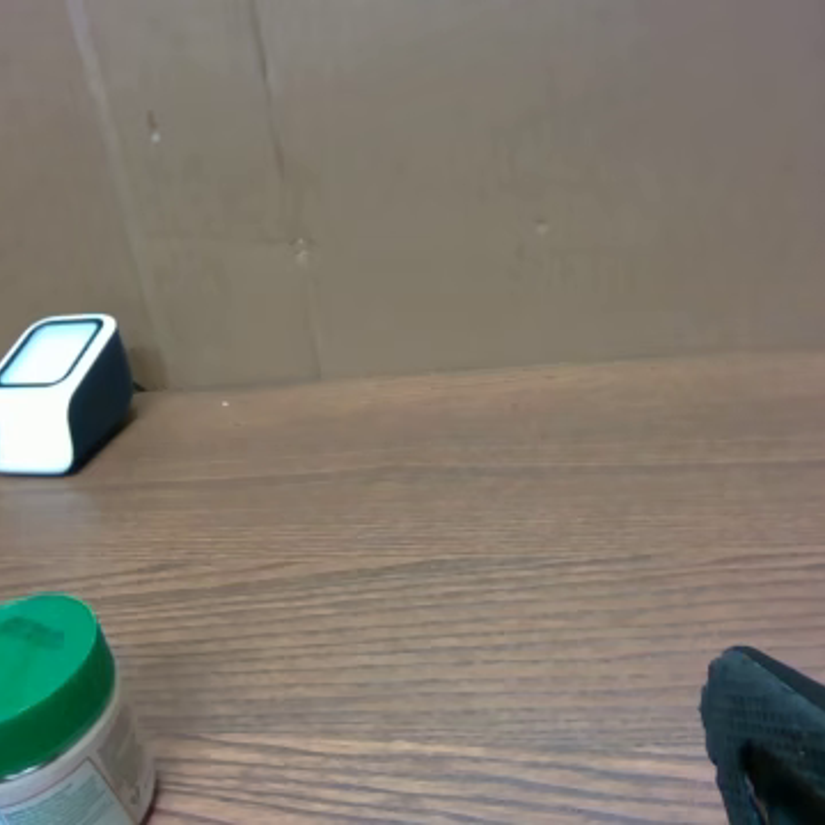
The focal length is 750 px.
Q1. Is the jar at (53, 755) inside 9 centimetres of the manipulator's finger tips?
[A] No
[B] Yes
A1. [A]

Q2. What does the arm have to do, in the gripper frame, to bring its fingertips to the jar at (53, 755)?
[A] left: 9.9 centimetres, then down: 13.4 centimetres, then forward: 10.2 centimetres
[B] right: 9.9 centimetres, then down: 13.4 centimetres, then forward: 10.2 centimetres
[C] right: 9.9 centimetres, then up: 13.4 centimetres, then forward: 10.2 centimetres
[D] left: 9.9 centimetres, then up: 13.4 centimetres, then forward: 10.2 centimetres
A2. [A]

